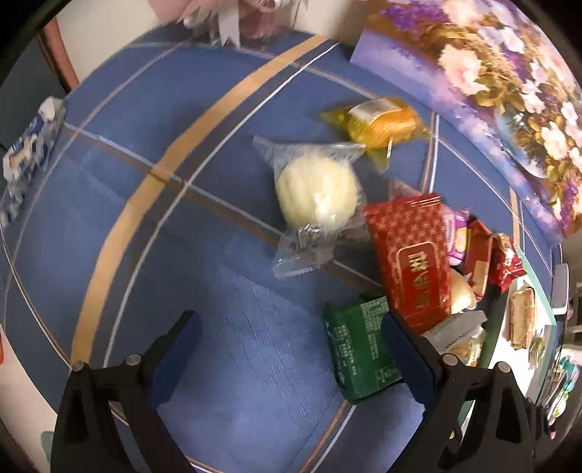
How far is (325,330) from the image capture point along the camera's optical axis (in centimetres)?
15.4

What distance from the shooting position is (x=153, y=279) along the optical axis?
0.147 meters

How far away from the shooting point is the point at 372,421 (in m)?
0.140

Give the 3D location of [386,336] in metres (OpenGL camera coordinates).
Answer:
(0.050, -0.045, -0.102)

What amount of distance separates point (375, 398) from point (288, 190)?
0.178 metres

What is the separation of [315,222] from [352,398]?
0.125 metres

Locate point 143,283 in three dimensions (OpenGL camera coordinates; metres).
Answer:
(-0.113, -0.026, -0.145)

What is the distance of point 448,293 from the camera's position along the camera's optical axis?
13.6 cm

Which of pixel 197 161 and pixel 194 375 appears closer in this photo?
pixel 194 375

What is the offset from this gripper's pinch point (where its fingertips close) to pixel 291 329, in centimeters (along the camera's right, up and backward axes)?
(0.2, -2.2, -2.2)

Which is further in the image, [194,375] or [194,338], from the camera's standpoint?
[194,375]

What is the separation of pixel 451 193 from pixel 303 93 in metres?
0.207

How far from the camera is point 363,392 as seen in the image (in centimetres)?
12.6

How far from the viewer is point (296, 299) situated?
0.517ft

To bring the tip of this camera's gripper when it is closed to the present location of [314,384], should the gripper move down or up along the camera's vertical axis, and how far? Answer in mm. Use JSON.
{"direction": "down", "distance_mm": 65}

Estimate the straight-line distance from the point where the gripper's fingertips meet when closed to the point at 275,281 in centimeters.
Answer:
3.2

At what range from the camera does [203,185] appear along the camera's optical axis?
169 millimetres

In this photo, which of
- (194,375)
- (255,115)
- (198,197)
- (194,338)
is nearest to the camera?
(194,338)

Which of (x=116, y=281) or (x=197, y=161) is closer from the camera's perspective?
(x=116, y=281)

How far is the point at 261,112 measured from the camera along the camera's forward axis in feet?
0.639

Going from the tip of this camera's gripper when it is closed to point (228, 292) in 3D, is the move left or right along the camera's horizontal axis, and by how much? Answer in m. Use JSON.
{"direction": "left", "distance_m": 0.043}

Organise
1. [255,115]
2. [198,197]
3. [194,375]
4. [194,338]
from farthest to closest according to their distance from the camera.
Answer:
[255,115] → [198,197] → [194,375] → [194,338]

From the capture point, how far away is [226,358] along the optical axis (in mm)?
142

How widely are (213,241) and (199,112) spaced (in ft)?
0.476

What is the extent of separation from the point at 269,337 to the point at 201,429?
0.101 meters

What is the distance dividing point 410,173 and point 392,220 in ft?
0.320

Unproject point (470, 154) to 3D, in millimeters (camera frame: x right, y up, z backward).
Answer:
(274, 145, -234)
